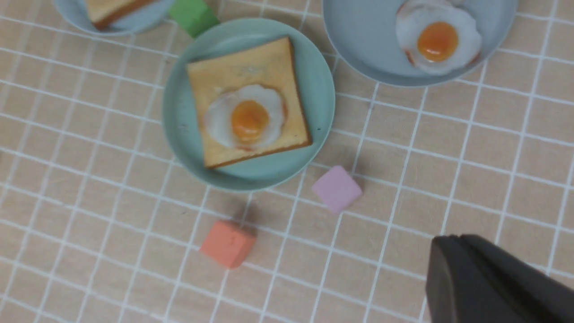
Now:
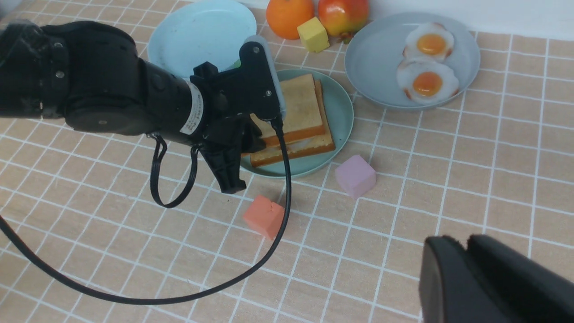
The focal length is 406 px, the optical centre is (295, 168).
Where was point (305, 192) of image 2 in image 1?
[276, 203]
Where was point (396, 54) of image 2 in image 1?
out of view
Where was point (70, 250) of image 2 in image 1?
[13, 272]
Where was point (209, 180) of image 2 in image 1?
[157, 185]
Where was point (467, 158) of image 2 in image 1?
[482, 157]
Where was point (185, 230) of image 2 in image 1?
[137, 251]
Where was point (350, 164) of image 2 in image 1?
[330, 179]
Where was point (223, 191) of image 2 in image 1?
moved
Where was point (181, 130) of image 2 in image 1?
moved
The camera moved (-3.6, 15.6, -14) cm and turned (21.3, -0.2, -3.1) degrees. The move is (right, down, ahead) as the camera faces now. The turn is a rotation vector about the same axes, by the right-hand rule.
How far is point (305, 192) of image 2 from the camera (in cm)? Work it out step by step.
In image 1: (276, 203)
Lens distortion: small
Without the rotation = (276, 203) rotated by (-21.3, 0.2, 3.1) degrees = (269, 367)
Shift in y = 367 - 192 = 175 px
Pixels from centre = 367 - 168 = 199 px
Depth = (focal length * move down - pixels from centre * move ahead) / shift = (406 * 15.6 - 199 * (-14)) / 175 = (6333.6 - (-2786)) / 175 = 9119.6 / 175 = 52.1 cm
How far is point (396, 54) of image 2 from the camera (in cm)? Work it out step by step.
In image 1: out of view, so can't triangulate
Depth by eye ≈ 61.2 cm
